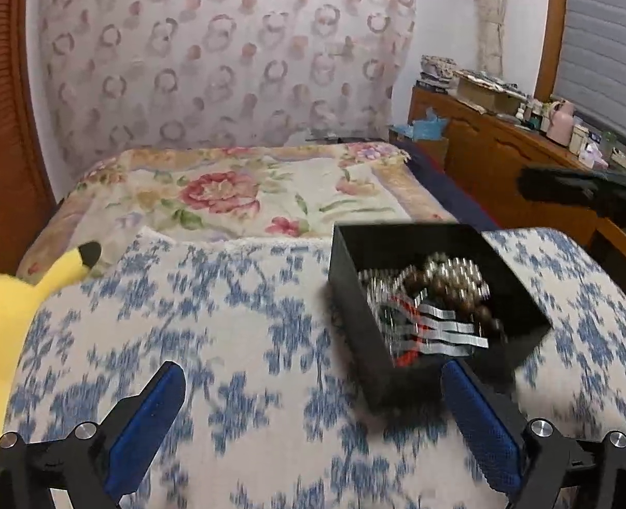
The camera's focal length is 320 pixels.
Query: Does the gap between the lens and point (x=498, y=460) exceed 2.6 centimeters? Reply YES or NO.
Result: YES
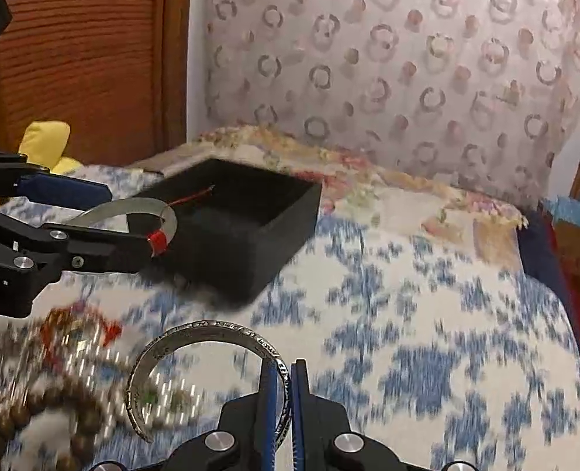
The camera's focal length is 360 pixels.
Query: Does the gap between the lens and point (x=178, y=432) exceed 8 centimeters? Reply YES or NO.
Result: YES
